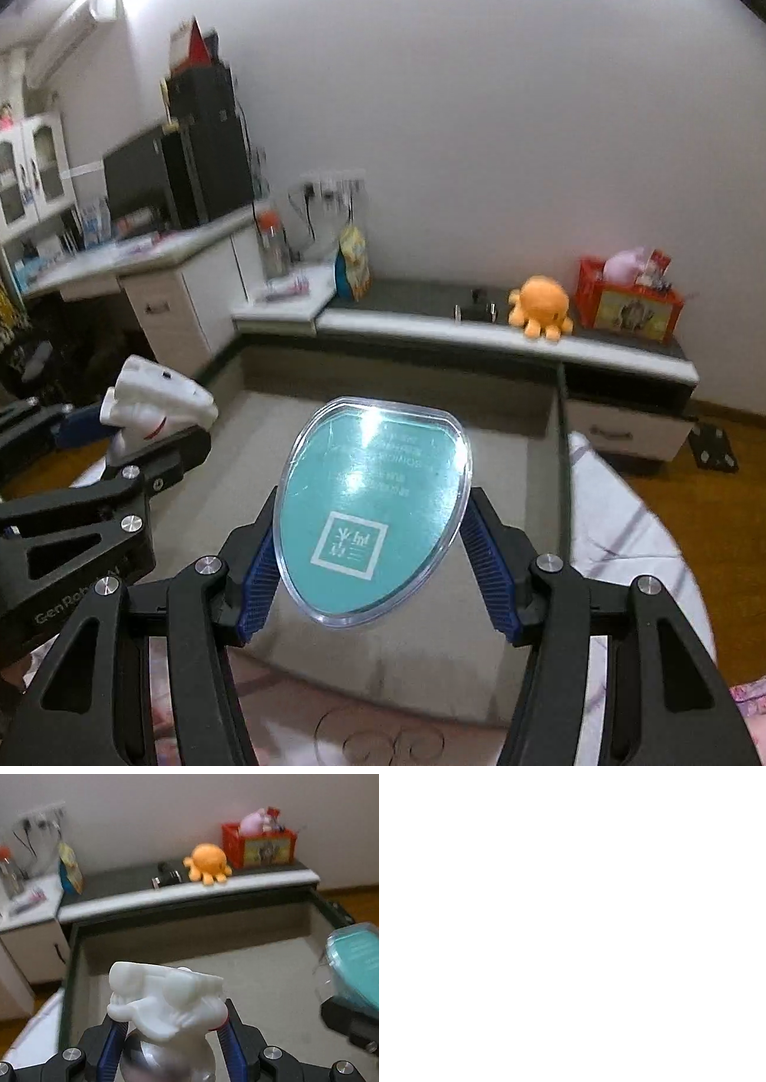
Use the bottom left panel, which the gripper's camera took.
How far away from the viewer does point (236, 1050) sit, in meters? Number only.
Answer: 0.080
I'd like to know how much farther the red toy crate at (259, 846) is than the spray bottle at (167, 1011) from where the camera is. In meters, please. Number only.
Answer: 0.985
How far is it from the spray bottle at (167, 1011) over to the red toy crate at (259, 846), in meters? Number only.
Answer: 1.111
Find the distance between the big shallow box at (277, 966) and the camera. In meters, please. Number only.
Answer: 0.258
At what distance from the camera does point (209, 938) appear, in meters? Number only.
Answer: 0.277
